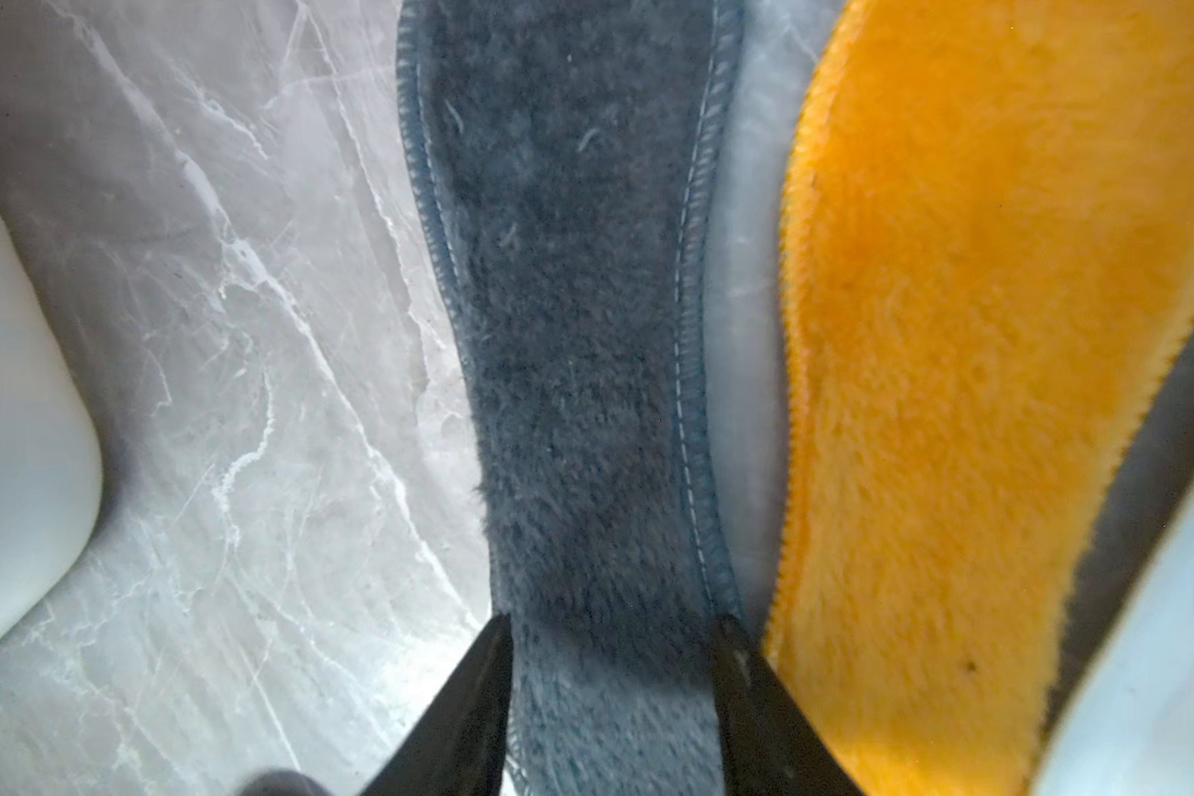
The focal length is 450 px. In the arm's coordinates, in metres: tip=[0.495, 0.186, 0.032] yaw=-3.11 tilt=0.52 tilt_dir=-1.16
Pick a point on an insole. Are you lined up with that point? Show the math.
Insole: at (1027, 134)
Going straight down, the gripper lands at: (627, 608)
Offset right in the image ≈ 0.080 m
Offset up in the image ≈ 0.097 m
Image right, in the arm's axes = (cos(yaw), sin(yaw)) = (cos(-3.11), sin(-3.11)) = (-1.000, -0.032)
Image up, in the arm's axes = (-sin(yaw), cos(yaw)) = (0.032, -1.000)
Move = offset right * image right + offset up * image up = 0.080 * (-1.000, -0.032) + 0.097 * (0.032, -1.000) = (-0.077, -0.100) m
Target = tip + move = (0.495, 0.186) + (-0.077, -0.100) = (0.418, 0.086) m
Distance to move = sqrt((-0.077)^2 + (-0.100)^2) = 0.126 m
Lined up (within 0.02 m)? 0.126 >= 0.02, so no
